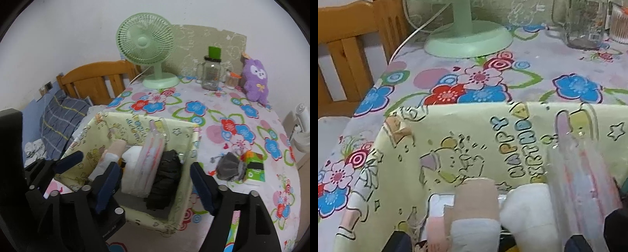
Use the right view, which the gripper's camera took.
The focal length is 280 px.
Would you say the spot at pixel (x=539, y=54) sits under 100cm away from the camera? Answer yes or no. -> yes
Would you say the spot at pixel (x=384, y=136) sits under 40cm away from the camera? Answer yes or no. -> yes
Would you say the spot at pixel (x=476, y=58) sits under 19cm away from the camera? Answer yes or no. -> no
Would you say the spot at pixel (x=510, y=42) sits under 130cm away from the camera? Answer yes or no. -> yes
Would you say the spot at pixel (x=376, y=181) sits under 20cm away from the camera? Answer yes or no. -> yes
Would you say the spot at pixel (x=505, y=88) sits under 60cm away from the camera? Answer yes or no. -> yes
